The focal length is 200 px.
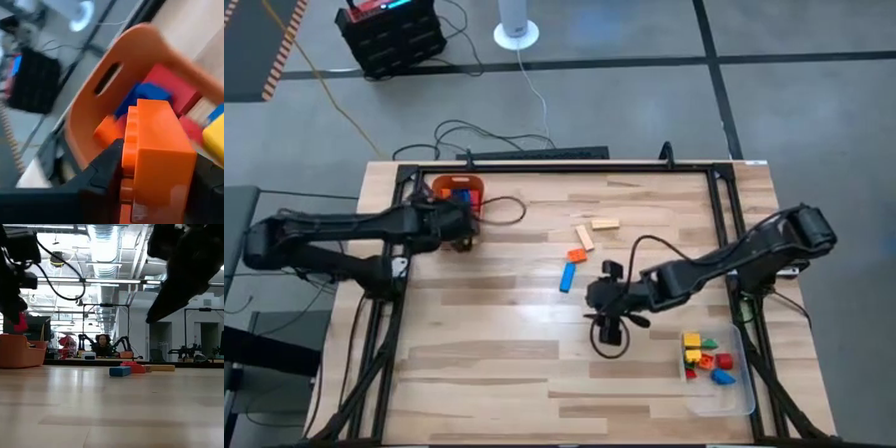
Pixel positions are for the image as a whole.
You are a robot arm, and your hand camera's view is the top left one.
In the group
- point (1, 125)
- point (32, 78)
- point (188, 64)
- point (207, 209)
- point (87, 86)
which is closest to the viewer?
point (207, 209)

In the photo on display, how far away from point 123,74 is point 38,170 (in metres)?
0.268

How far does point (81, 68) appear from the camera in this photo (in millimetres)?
1748

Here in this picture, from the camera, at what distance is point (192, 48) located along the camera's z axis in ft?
0.775

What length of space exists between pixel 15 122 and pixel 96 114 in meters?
2.402

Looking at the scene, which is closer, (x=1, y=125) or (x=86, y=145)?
(x=86, y=145)

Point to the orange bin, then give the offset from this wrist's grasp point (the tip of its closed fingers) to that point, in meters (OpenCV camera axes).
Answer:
[135,46], offset (0.008, -0.089, 0.101)

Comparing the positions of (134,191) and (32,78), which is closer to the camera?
(134,191)

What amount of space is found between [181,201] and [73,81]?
1.781 meters

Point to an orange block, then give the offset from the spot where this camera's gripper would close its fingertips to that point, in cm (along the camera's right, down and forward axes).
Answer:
(159,155), offset (-0.2, -0.6, -4.3)

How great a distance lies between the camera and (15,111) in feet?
8.025

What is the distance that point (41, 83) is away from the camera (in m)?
1.848

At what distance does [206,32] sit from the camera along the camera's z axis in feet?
0.749

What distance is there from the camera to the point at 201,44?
9.04 inches

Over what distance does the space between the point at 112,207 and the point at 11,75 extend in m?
1.905

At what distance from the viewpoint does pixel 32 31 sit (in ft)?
8.327

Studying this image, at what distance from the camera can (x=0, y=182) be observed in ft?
7.783

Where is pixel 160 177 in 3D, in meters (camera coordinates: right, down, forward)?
(0.016, 0.022, 0.067)

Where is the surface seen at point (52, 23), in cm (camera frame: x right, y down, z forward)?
(-65.4, -97.1, 225.1)
